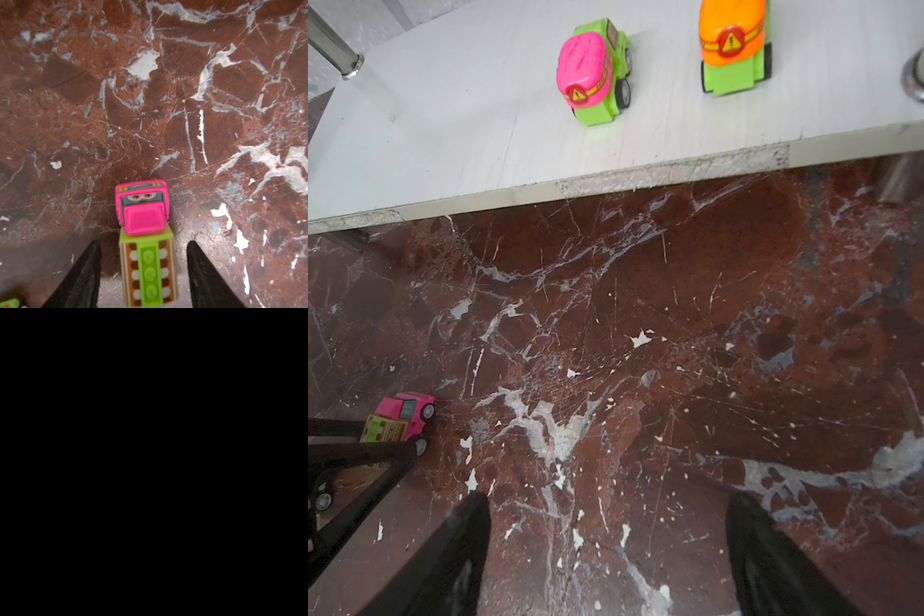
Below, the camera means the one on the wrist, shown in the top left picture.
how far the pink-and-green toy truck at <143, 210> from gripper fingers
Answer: 2.9 cm
